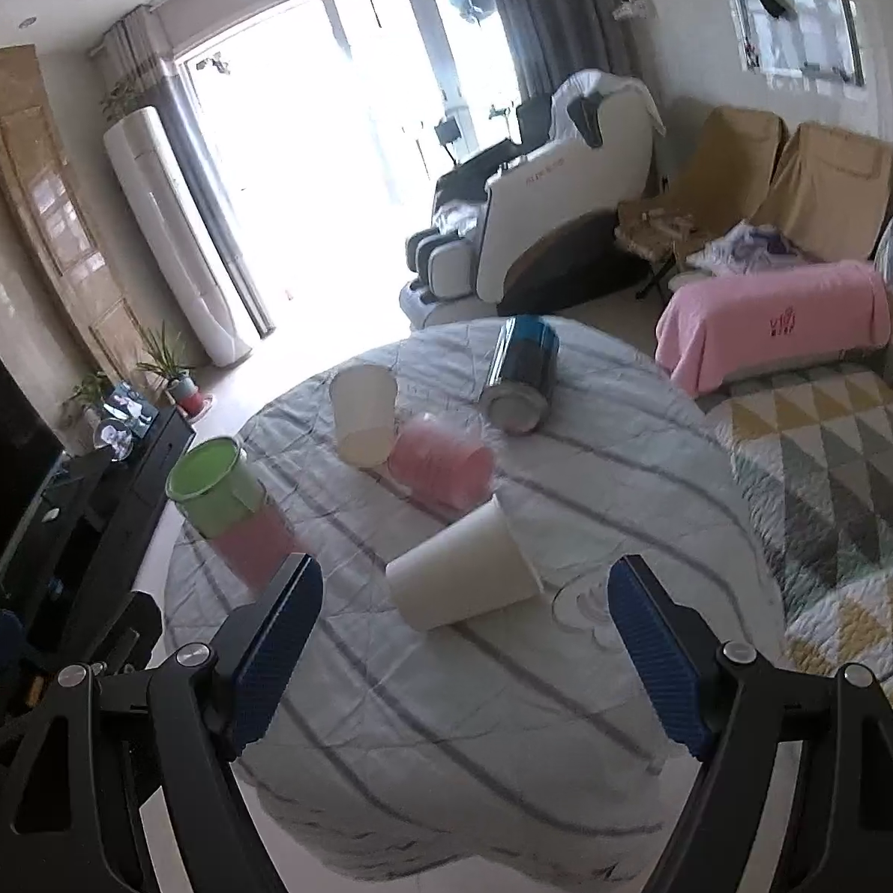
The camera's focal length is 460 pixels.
In reality, the fallen white cup is 5.9 cm wide.
The fallen white cup is at a depth of 26.9 cm.
